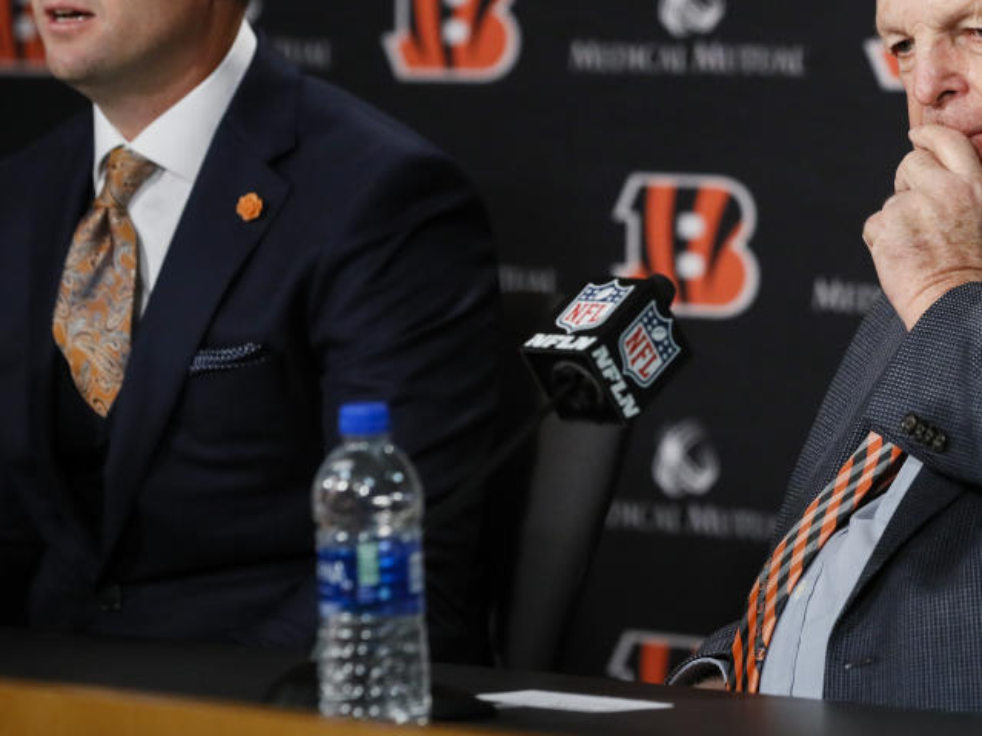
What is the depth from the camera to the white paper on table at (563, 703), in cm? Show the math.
Edges: (477, 696), (671, 708)
Actual size across the line of sight ≈ 11.2 cm
Apparent size = √((671 - 477)² + (708 - 696)²) = 194 px
Focal length ≈ 7070 px
Depth = focal length · actual size / apparent size = 7070 · 11.2 / 194 = 408.2 cm
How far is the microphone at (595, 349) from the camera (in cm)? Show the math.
Edges: (522, 349), (689, 349)
Actual size across the line of sight ≈ 9.7 cm
Apparent size = 689 - 522 = 167 px
Depth = focal length · actual size / apparent size = 7070 · 9.7 / 167 = 410.7 cm
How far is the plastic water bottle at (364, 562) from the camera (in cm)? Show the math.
Edges: (362, 402), (377, 721)
Actual size across the line of sight ≈ 18.2 cm
Apparent size = √((377 - 362)² + (721 - 402)²) = 319 px
Depth = focal length · actual size / apparent size = 7070 · 18.2 / 319 = 403.4 cm
